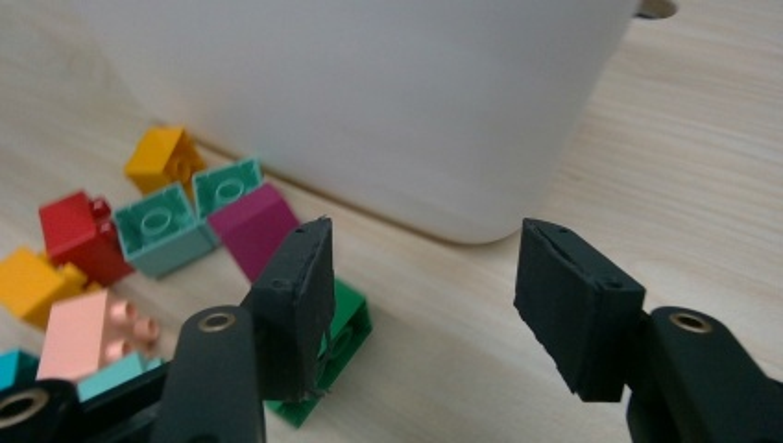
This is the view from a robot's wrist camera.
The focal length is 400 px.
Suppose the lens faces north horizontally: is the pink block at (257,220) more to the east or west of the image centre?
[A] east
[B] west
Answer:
[B] west
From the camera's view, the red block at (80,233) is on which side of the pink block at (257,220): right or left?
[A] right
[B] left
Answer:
[B] left
